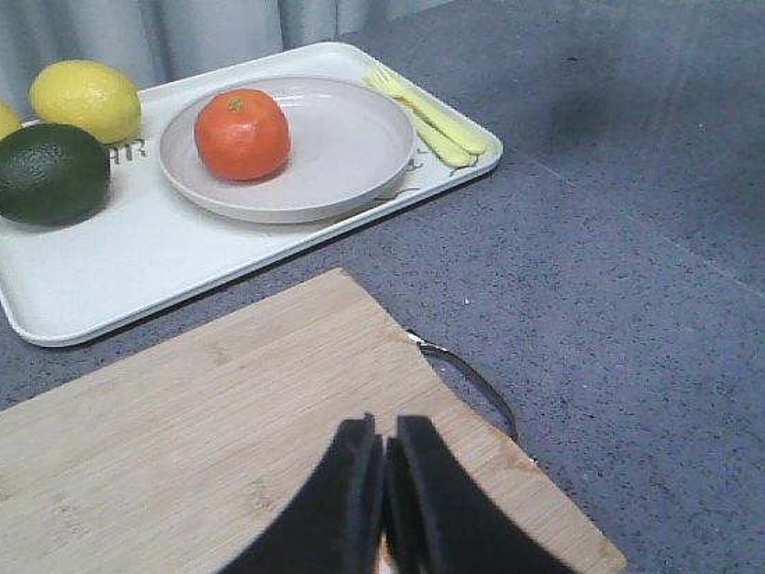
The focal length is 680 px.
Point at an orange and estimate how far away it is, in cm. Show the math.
Position in the image: (241, 133)
Opposite edges: (196, 146), (287, 123)
Size in the image = √((287 - 196)² + (146 - 123)²) = 94 px
Real size ≈ 6.8 cm
Depth = focal length × real size / size in the image = 680 × 6.8 / 94 = 49.2 cm
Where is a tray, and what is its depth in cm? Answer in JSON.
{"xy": [71, 284], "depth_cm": 44.3}
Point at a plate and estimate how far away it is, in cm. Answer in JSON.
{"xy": [350, 131], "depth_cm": 58.6}
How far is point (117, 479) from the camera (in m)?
0.329
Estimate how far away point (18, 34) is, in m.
0.586
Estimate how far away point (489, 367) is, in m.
0.400
